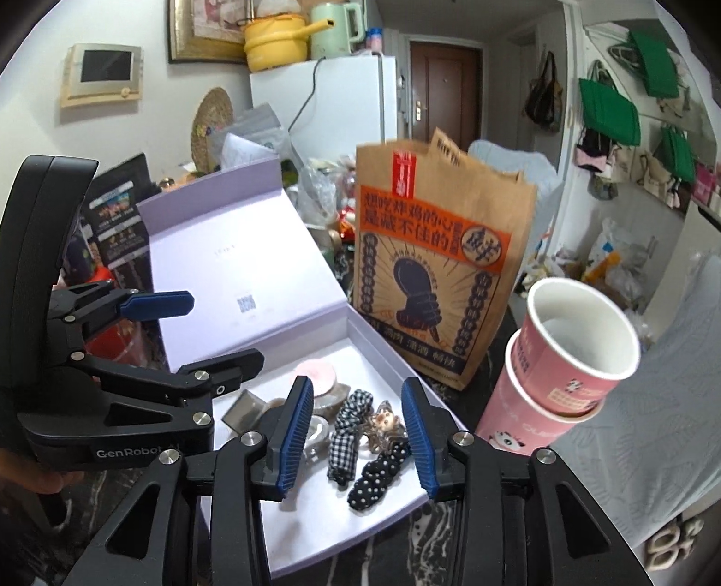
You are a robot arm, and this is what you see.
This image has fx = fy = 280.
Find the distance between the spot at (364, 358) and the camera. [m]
I'd estimate 0.334 m.
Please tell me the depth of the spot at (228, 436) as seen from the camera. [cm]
Approximately 25.0 cm.
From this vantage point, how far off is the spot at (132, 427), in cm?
The depth is 6.9 cm.
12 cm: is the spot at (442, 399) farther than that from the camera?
yes
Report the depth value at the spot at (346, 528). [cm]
Close to 18.1 cm.
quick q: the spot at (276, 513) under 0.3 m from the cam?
yes
